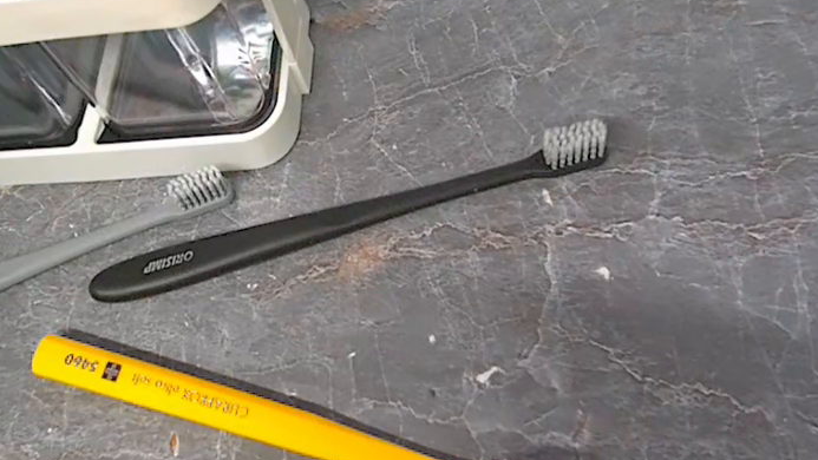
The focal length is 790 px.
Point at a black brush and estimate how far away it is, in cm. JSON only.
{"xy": [177, 265], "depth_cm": 28.1}
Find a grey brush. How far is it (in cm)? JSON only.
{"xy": [201, 192], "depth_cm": 29.1}
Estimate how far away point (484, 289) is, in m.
0.26
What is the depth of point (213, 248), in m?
0.28
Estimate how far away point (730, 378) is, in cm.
22.6
